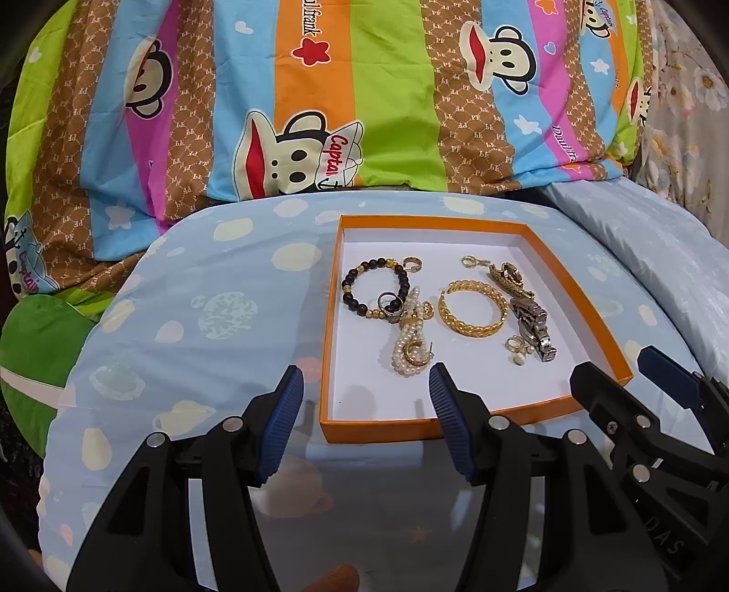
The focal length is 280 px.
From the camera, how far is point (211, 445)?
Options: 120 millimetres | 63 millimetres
63 millimetres
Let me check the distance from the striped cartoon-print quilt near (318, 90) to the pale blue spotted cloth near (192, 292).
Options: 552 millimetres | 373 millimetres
373 millimetres
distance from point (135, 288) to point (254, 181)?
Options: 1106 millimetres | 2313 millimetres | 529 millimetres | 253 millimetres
253 millimetres
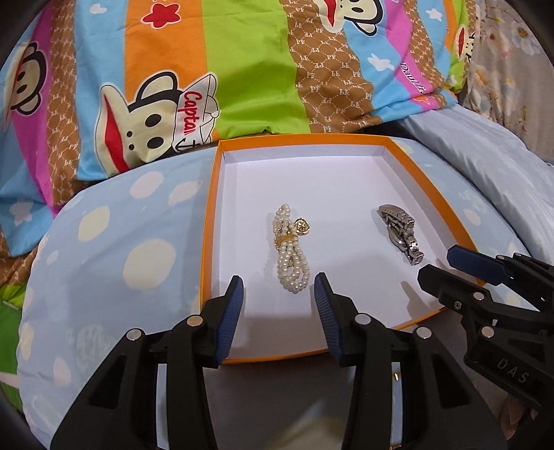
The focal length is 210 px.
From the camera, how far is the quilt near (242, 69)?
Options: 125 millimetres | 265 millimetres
265 millimetres
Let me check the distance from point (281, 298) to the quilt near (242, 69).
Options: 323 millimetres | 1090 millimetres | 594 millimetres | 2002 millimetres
323 millimetres
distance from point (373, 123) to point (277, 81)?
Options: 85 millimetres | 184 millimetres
184 millimetres
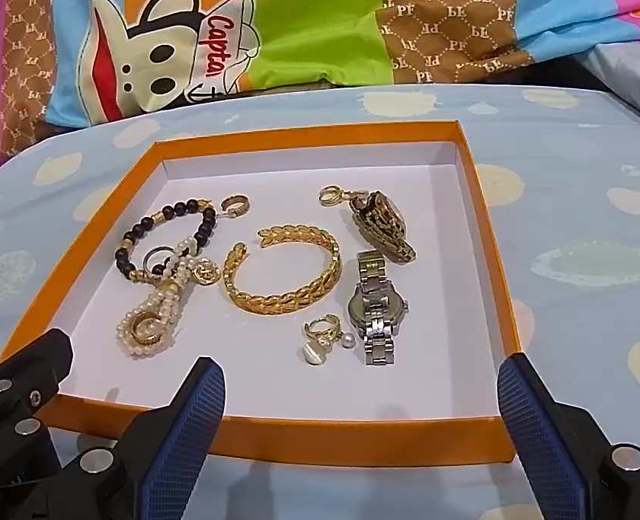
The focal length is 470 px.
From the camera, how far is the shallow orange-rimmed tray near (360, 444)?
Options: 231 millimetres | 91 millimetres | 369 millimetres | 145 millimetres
145 millimetres
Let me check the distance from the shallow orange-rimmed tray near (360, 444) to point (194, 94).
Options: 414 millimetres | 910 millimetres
414 millimetres
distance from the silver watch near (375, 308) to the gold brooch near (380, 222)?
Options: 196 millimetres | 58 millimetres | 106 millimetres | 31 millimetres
58 millimetres
